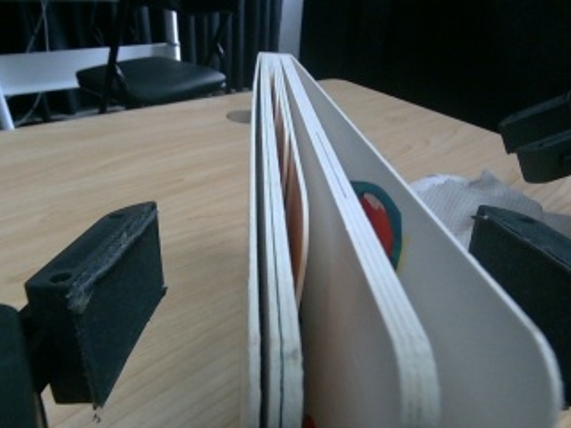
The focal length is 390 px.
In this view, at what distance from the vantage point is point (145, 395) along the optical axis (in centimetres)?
17.2

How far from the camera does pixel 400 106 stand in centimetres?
56.4

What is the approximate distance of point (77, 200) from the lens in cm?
29.8

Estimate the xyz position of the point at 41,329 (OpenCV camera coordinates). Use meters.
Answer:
(-0.041, 0.019, 0.063)

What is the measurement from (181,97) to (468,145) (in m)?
0.913

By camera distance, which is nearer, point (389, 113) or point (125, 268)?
point (125, 268)

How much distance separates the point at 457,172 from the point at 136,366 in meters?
0.340

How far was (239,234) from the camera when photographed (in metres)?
0.277

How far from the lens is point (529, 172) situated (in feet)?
0.717

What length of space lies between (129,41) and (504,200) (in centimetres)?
216.9

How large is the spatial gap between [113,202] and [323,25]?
1.211 metres

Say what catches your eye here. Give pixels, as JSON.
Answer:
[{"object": "book", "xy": [329, 248]}]

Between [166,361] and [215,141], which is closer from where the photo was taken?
[166,361]

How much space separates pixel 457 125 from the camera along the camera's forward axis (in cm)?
50.7

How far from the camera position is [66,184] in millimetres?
316

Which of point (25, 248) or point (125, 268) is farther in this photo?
point (25, 248)

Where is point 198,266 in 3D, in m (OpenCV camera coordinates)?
(-0.055, 0.033, 0.245)

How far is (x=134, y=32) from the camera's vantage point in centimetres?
199.1
